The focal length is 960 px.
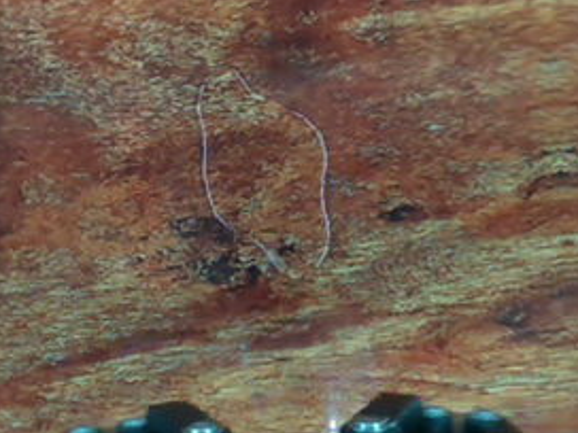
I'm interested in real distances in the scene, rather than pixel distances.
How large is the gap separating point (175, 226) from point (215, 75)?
73mm

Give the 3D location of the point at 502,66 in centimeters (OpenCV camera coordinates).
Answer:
(10.0, -7.0, 44.6)

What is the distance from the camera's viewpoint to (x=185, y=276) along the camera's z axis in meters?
0.451

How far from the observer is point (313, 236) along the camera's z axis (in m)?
0.450

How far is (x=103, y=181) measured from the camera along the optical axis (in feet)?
1.473

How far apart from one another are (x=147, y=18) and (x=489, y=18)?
0.160m

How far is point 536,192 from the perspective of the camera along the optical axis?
1.471 ft

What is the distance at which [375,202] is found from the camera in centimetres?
44.9

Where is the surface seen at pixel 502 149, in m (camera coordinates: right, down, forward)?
(0.100, -0.031, 0.447)

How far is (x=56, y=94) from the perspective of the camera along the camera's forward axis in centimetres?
44.6

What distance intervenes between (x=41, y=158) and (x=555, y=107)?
0.242m

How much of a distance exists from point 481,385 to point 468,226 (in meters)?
0.075

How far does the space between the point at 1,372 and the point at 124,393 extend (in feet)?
0.192

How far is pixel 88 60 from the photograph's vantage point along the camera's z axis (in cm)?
44.6

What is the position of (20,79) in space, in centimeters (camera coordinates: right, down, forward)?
(-12.5, -6.4, 44.6)

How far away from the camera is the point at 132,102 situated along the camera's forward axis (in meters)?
0.447

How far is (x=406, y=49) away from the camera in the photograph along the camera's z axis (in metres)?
0.445

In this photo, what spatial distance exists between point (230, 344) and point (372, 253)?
3.12 inches
